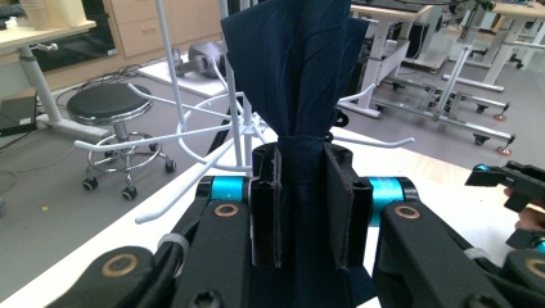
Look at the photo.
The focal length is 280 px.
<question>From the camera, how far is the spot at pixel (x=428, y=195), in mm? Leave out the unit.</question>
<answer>443</answer>
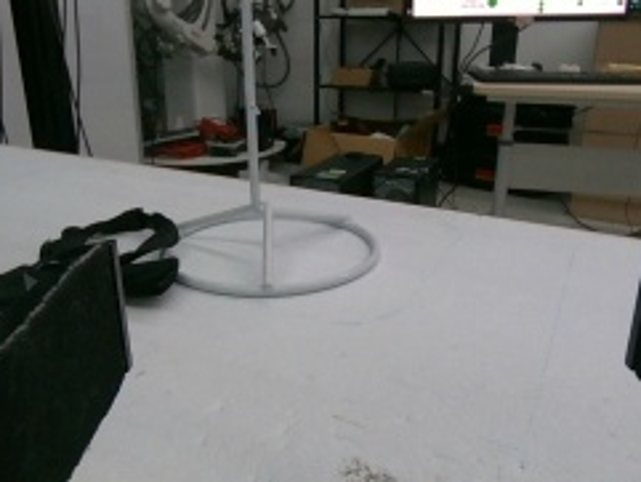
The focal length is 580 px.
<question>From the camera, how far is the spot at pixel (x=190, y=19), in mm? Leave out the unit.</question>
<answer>2965</answer>
